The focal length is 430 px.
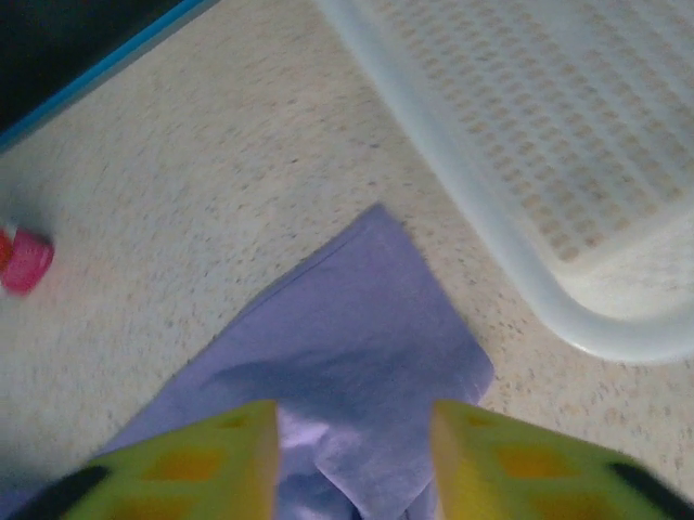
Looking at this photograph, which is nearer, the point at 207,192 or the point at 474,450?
the point at 474,450

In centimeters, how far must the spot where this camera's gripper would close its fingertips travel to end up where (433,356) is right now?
16.9

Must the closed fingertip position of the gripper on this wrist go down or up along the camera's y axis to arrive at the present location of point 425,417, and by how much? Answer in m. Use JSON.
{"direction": "down", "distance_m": 0.056}

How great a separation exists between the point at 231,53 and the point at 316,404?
0.269 m

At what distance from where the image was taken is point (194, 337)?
29.4 centimetres

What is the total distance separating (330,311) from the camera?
0.899 feet

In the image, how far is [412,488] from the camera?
0.244 m

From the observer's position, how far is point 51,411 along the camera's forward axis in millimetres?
311

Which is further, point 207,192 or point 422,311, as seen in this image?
point 207,192

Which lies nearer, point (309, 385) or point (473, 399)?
point (473, 399)

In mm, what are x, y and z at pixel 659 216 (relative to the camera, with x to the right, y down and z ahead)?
(174, -27, 234)

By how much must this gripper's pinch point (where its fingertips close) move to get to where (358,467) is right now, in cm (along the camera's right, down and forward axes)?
(0.4, 8.1, 14.8)

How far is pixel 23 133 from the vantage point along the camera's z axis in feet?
1.226

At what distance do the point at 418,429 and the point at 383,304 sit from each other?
0.251 ft

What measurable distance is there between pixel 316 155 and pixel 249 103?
0.071m

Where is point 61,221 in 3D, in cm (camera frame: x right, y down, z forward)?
(-23.2, -3.5, 34.0)

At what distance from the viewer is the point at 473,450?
68mm

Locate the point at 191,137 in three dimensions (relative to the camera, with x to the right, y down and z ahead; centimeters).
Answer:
(-12.0, -9.8, 32.4)

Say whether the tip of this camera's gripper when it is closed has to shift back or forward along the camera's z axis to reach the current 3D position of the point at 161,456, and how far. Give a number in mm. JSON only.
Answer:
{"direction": "back", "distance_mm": 23}

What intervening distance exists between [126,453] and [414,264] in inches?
8.46

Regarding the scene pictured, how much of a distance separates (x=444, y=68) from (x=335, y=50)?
0.081m

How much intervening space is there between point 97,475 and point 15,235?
320 mm

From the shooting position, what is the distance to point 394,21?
0.981 ft

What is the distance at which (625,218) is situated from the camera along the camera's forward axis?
9.40 inches

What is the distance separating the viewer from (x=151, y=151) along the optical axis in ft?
1.083

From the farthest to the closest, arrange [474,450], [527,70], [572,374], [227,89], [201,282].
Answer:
[227,89], [201,282], [527,70], [572,374], [474,450]

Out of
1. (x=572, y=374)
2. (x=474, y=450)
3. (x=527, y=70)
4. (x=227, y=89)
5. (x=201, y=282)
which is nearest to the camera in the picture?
(x=474, y=450)
